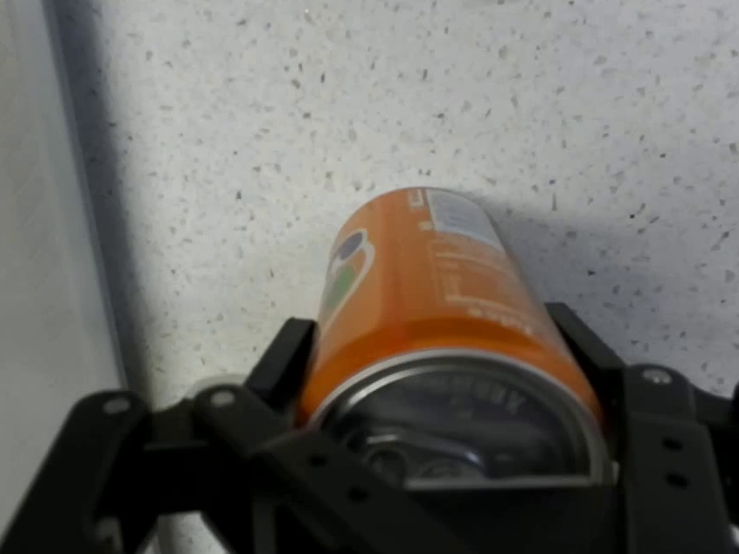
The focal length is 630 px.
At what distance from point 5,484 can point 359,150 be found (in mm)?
203

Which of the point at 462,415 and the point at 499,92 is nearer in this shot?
the point at 462,415

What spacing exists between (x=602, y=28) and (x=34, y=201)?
18.5cm

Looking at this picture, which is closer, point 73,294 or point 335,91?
point 335,91

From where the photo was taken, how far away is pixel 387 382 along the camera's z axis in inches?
4.58

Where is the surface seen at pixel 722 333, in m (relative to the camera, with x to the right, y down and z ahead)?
(0.113, 0.018, 0.218)

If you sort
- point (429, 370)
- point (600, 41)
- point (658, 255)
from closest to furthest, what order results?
point (429, 370)
point (600, 41)
point (658, 255)

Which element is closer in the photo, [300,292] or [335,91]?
[335,91]

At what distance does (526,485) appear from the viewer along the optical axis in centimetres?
9.8

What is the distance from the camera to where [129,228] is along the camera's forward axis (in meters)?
0.210

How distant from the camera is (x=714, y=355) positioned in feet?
0.725

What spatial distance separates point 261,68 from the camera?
19.0 cm

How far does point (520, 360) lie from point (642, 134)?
110 mm

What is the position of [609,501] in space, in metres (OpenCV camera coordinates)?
(0.034, 0.032, 0.095)

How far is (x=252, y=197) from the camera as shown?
205 millimetres

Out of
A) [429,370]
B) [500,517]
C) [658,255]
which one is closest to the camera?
[500,517]

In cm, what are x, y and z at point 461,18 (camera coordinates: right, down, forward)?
(2.6, -7.4, 18.4)

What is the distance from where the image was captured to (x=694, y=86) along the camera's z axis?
0.621ft

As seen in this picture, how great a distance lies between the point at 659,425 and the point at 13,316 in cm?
21.2

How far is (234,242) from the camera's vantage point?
0.212m

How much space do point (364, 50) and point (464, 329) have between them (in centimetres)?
10.5

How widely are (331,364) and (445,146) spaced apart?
0.324 feet

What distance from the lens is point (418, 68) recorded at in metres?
0.189
